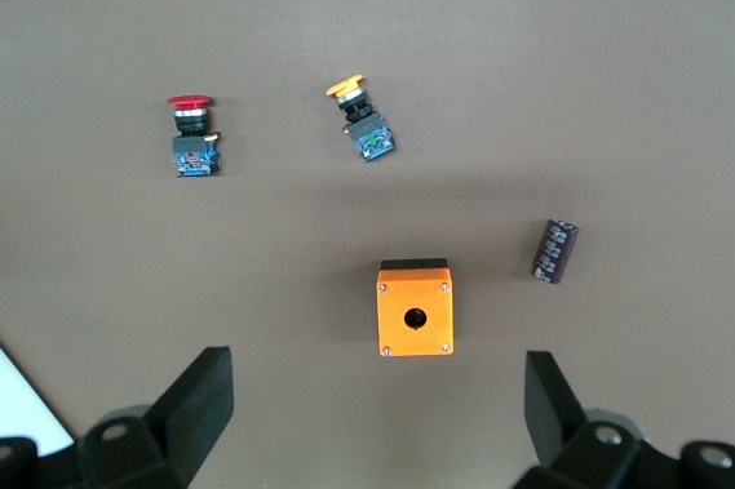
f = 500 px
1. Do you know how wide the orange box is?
7.1 cm
